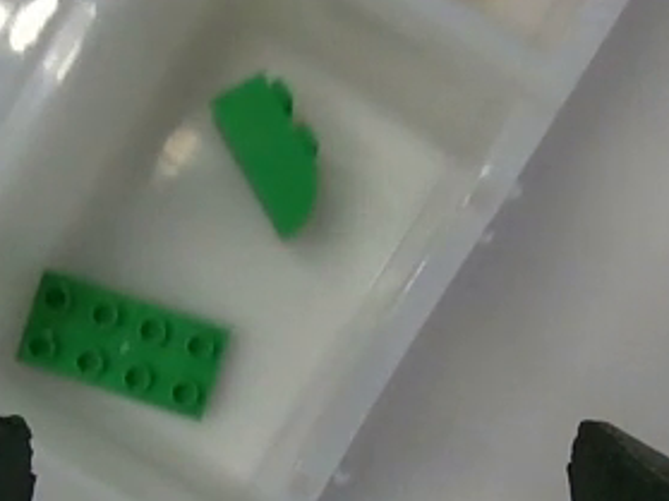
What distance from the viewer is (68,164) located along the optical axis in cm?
27.6

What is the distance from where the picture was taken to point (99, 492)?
272 mm

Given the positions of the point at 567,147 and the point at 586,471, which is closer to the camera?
the point at 586,471

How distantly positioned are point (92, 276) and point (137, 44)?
0.083 meters

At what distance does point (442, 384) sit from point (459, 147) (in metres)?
0.080

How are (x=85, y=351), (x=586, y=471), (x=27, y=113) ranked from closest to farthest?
(x=586, y=471) → (x=27, y=113) → (x=85, y=351)

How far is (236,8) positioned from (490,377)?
14.9 cm

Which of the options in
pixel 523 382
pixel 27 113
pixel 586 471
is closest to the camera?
pixel 586 471

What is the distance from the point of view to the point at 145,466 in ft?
0.988

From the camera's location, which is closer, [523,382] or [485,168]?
[485,168]

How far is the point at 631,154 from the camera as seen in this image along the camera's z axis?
32.7 centimetres

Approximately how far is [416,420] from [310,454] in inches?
3.34

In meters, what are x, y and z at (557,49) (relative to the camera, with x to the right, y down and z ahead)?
(0.056, -0.051, 0.243)

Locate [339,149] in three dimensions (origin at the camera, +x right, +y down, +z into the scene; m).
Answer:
(0.002, -0.033, 0.321)

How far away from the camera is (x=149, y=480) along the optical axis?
293mm

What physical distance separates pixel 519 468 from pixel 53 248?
0.173 m

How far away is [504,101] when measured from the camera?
0.251 metres

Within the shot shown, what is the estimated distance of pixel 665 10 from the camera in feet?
1.082

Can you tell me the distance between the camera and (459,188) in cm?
25.7

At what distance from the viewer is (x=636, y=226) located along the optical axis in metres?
0.325

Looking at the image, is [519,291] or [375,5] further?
[519,291]

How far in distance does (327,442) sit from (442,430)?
87mm

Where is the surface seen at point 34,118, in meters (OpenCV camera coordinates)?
(-0.076, -0.033, 0.240)
